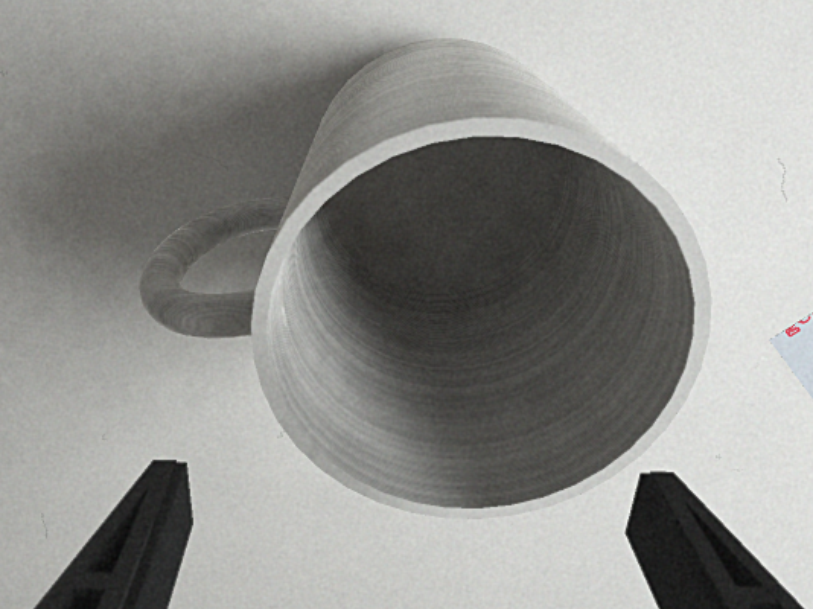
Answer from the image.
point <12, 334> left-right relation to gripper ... left
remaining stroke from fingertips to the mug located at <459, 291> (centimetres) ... 13.6
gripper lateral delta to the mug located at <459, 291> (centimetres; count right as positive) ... 2.5
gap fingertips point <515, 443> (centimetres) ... 6.0
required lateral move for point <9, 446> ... left
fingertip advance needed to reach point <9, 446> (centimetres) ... 14.7
